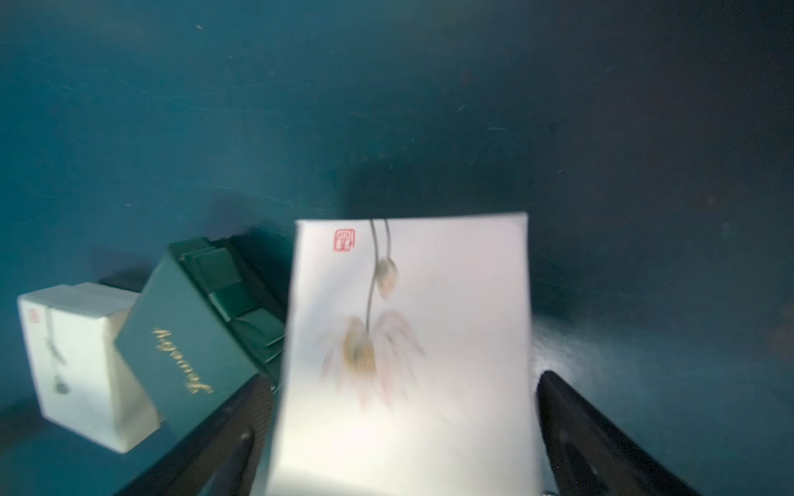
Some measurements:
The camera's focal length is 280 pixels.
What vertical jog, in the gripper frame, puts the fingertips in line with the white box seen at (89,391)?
down 7.3 cm

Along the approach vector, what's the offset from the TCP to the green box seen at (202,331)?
3.9 cm

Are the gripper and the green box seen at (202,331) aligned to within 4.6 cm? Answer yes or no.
no

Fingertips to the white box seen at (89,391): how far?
22.2 cm

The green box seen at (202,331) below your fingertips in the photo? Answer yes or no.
no

